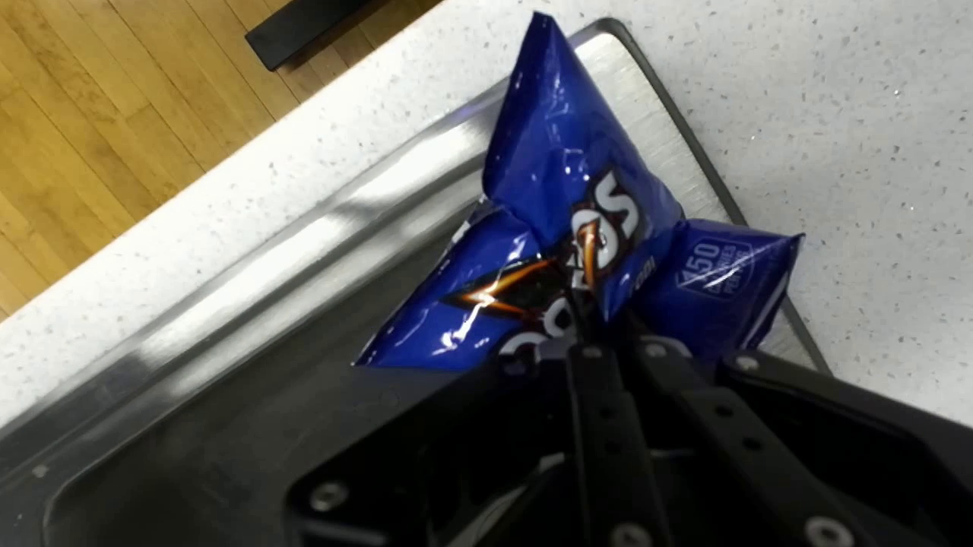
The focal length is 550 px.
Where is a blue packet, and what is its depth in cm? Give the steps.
Location: (708, 301)
Endpoints: (671, 248), (775, 313)
Span in pixels = √((775 - 671)² + (313 - 248)²) = 123 px
Physical span ≈ 3.3 cm
Depth = focal length · physical span / span in pixels = 550 · 3.3 / 123 = 14.8 cm
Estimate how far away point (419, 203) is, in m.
0.255
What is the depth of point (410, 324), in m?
0.159
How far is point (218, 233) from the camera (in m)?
0.256
